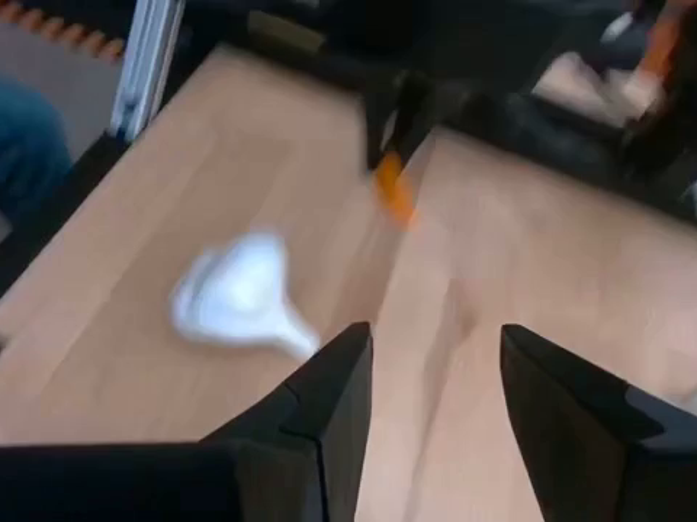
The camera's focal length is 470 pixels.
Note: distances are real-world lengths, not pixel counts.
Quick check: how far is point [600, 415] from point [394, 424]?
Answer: roughly 19.5 centimeters
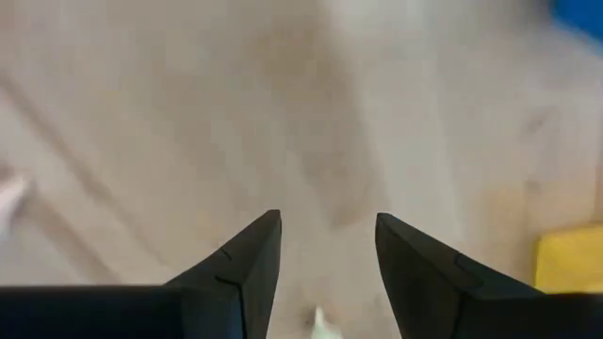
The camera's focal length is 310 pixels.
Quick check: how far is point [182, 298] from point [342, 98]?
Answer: roughly 16.5 centimeters
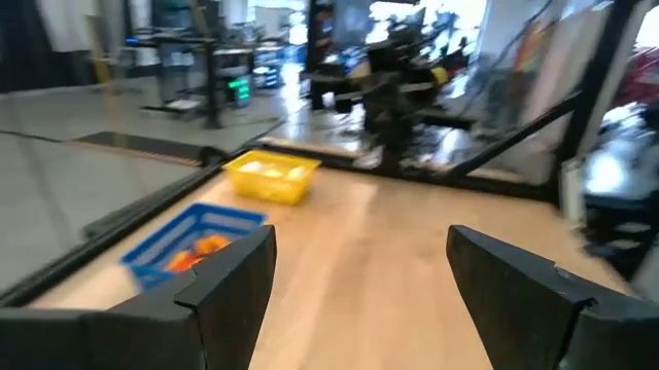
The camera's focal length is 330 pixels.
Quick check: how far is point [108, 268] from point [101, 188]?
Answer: roughly 239.3 centimeters
